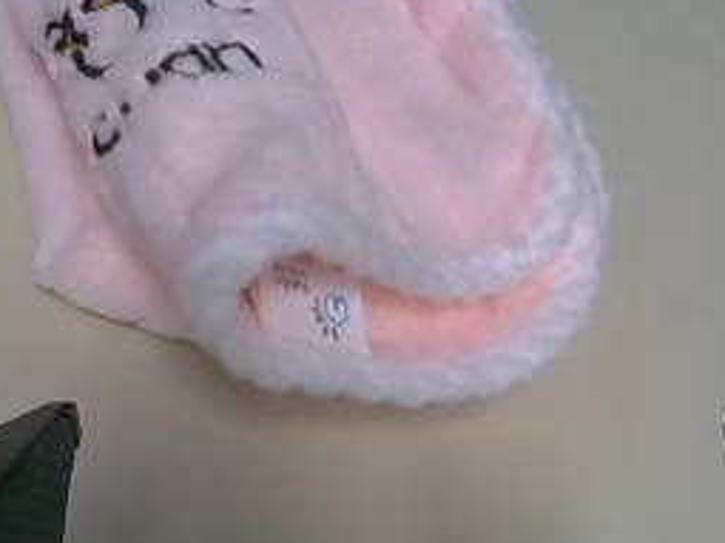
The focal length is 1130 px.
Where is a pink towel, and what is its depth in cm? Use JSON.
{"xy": [311, 160], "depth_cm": 22.2}
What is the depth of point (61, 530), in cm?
12.3
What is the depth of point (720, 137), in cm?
33.8
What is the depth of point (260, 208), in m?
0.208
